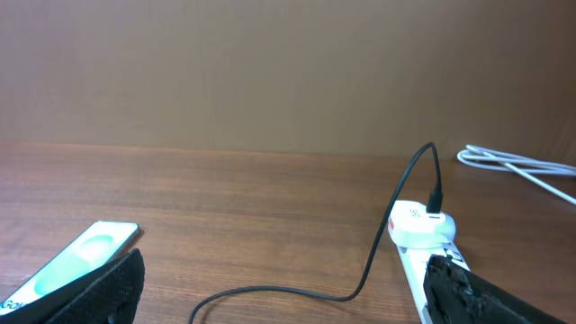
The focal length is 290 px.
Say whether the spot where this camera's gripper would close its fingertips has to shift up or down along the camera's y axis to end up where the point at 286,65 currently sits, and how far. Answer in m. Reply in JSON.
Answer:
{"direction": "up", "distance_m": 0.222}

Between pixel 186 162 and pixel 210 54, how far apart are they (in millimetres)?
220

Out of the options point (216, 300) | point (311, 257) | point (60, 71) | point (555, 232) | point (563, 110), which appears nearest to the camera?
point (216, 300)

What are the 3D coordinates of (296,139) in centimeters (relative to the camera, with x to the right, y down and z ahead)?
(2.5, -4.8, 63.6)

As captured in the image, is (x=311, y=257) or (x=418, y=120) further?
(x=418, y=120)

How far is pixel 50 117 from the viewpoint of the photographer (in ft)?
2.162

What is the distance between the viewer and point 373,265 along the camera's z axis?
34.6 cm

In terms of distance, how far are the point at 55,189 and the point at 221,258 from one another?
0.354m

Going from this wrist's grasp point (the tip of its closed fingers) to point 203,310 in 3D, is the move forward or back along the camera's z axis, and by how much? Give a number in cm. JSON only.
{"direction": "forward", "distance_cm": 19.4}

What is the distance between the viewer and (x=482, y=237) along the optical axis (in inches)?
15.59

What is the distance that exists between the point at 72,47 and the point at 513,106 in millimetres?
889

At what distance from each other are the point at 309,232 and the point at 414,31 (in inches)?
16.07

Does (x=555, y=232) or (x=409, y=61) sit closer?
(x=555, y=232)

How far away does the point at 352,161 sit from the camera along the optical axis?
0.610m

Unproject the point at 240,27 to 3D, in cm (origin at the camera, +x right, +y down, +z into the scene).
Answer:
(-8.3, -25.0, 54.4)

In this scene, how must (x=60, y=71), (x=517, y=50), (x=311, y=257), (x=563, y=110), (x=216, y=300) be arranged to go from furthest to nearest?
(x=60, y=71)
(x=563, y=110)
(x=517, y=50)
(x=311, y=257)
(x=216, y=300)

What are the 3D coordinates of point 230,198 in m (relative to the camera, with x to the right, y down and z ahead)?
(-0.089, 0.061, 0.477)

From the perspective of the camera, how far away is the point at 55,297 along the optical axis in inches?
2.50

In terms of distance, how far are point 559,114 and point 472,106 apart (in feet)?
0.550

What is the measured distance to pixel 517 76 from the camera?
1.787 ft

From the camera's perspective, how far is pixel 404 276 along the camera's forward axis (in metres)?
0.330

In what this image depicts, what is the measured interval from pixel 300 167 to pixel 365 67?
23.2cm

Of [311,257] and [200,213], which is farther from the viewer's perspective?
[200,213]

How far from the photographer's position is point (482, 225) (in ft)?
1.374

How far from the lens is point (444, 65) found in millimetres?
546

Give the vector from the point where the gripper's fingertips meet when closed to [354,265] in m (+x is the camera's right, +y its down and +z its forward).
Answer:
(0.082, 0.089, 0.252)

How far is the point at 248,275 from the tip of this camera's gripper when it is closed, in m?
0.256
